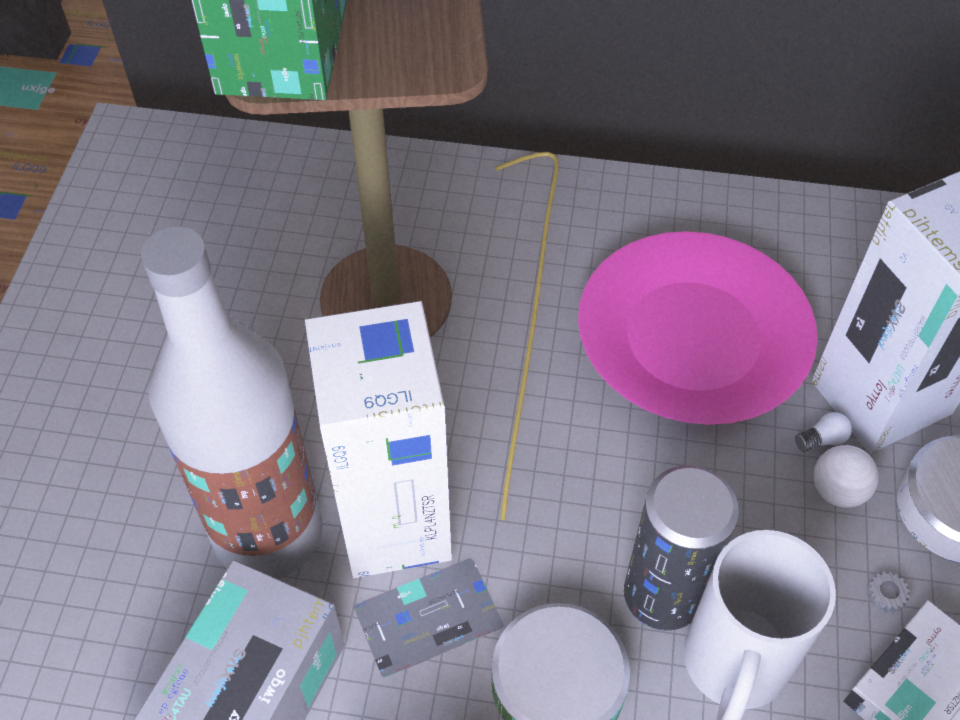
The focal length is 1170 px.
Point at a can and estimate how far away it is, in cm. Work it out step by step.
Location: (678, 545)
Edges: (637, 531), (715, 562)
Span in pixels = √((715 − 637)² + (562 − 531)²) = 84 px
Physical span ≈ 4.8 cm
Depth = focal length × physical span ÷ span in pixels = 1170 × 4.8 ÷ 84 = 66.9 cm
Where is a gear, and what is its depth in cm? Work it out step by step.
Location: (894, 585)
Edges: (872, 579), (904, 605)
Span in pixels = √((904 − 872)² + (605 − 579)²) = 41 px
Physical span ≈ 2.6 cm
Depth = focal length × physical span ÷ span in pixels = 1170 × 2.6 ÷ 41 = 74.2 cm
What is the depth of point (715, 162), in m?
1.10
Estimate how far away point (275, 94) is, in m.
0.64
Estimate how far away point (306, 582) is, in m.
0.79
